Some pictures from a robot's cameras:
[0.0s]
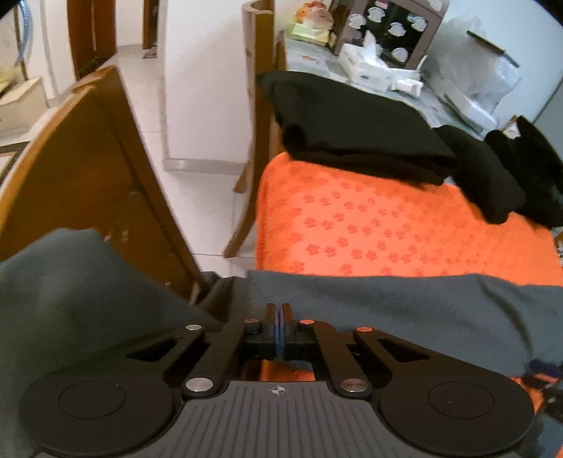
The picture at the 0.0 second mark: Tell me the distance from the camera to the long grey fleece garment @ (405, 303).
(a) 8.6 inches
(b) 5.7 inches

(a) 8.6 inches

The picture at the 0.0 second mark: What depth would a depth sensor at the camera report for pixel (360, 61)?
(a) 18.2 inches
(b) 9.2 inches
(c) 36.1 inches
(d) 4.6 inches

(a) 18.2 inches

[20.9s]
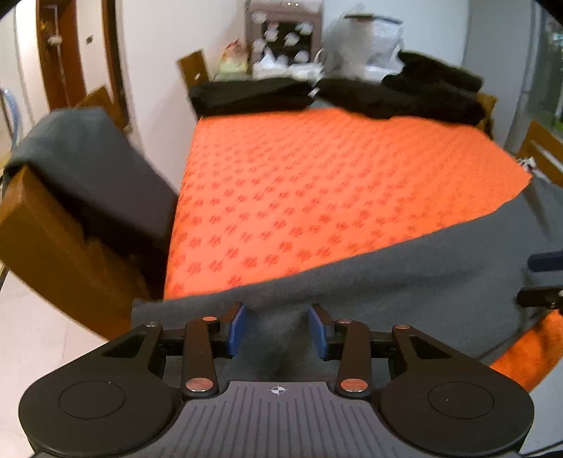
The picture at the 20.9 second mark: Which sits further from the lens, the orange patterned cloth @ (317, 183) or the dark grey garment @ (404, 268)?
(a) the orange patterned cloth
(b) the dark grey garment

(a) the orange patterned cloth

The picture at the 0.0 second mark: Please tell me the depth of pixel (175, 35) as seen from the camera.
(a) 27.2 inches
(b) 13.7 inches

(a) 27.2 inches

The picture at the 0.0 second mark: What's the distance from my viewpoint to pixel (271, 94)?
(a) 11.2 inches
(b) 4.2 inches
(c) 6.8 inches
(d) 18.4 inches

(a) 11.2 inches

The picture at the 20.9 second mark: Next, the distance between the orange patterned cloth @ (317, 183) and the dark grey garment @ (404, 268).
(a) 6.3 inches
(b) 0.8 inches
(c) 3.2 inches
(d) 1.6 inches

(a) 6.3 inches

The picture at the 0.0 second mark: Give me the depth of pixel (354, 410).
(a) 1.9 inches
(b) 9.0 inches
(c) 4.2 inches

(a) 1.9 inches

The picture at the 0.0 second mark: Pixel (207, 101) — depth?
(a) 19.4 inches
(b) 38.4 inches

(b) 38.4 inches

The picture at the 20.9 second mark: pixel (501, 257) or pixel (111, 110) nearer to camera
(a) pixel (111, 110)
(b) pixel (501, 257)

(b) pixel (501, 257)

